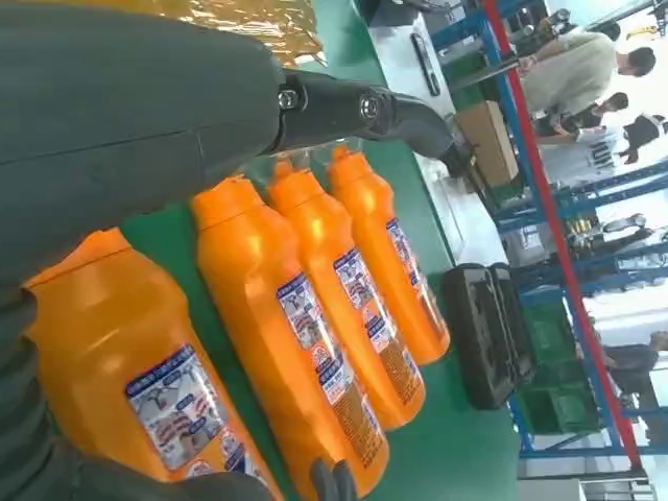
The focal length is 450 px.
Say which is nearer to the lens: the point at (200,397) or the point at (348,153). The point at (200,397), I think.
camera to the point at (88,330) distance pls Estimated at 8.3 in.
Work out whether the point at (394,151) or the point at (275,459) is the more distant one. I think the point at (394,151).
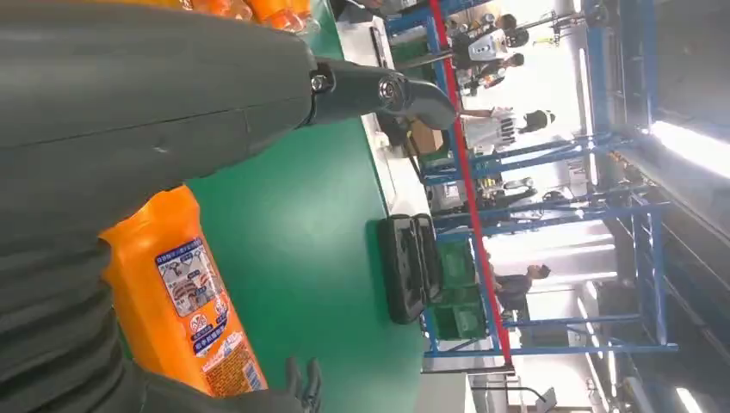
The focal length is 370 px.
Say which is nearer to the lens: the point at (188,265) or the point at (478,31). The point at (188,265), I think.
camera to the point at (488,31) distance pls Estimated at 121.9 in.
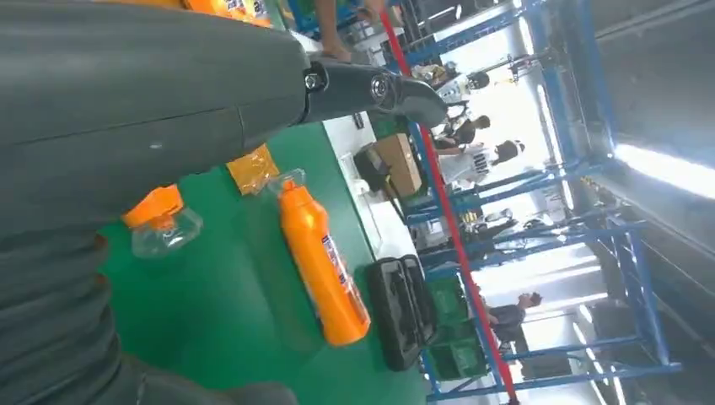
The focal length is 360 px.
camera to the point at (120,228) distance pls Estimated at 12.5 in.
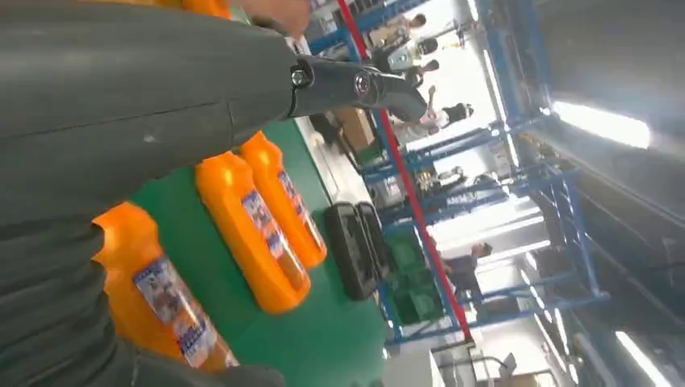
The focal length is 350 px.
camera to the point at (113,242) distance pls Estimated at 10.4 in.
